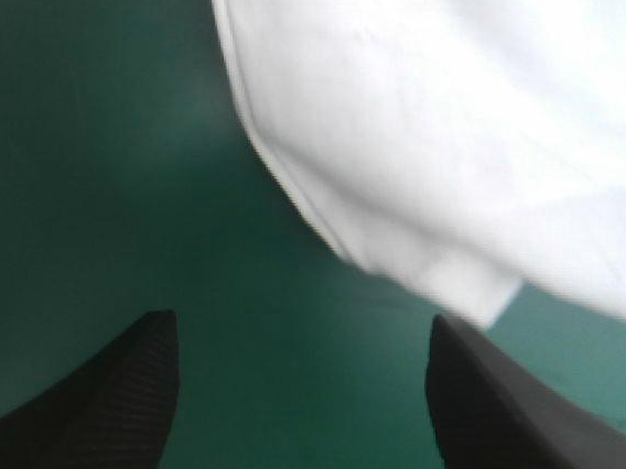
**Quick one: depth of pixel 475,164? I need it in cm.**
14.1 centimetres or so.

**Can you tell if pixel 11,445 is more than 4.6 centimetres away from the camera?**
yes

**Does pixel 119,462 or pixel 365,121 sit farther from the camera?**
Pixel 365,121 is deeper.

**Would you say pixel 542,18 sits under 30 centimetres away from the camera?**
yes

